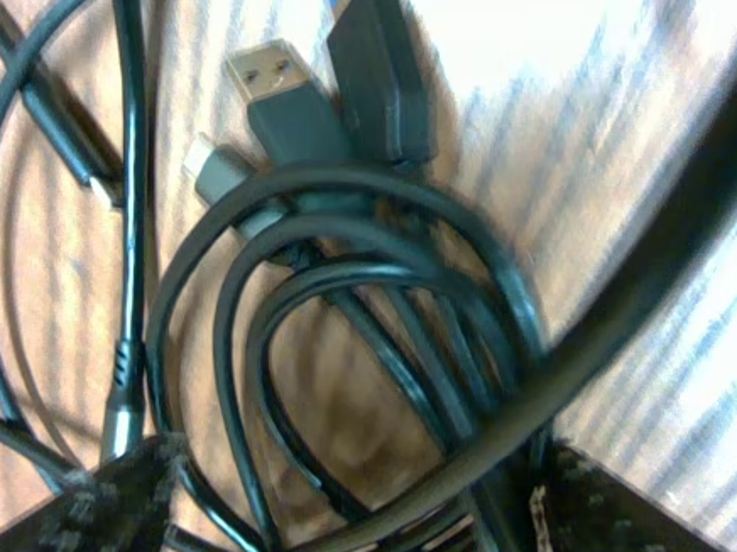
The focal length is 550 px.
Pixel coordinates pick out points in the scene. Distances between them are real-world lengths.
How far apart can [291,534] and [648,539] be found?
0.099 metres

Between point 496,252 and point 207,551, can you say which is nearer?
point 496,252

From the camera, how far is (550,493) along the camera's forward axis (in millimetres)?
93

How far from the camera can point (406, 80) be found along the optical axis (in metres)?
0.092

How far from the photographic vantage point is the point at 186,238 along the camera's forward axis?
0.379 feet

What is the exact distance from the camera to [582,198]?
9.9 centimetres

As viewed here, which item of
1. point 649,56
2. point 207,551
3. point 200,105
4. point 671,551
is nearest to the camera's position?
point 671,551

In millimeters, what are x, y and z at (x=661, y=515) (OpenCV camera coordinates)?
(37, 30, 68)

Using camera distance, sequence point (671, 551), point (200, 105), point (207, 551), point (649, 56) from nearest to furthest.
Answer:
1. point (671, 551)
2. point (649, 56)
3. point (200, 105)
4. point (207, 551)

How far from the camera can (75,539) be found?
0.064m

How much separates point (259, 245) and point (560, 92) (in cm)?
6.0

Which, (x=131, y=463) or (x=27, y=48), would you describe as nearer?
(x=131, y=463)

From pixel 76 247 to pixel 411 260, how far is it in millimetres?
92

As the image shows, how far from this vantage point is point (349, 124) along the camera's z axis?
0.334ft

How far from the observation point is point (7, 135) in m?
0.133

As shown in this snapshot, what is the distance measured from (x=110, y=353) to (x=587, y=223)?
0.119m

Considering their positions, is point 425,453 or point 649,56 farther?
point 425,453

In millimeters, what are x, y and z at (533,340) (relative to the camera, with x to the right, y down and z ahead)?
(28, 11, 95)

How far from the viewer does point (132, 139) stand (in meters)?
0.120

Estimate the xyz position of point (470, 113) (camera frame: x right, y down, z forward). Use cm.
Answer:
(1.9, -3.0, 10.0)

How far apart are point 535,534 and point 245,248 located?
7.4 cm

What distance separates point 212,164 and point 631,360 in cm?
9.2

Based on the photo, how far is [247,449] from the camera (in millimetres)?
130
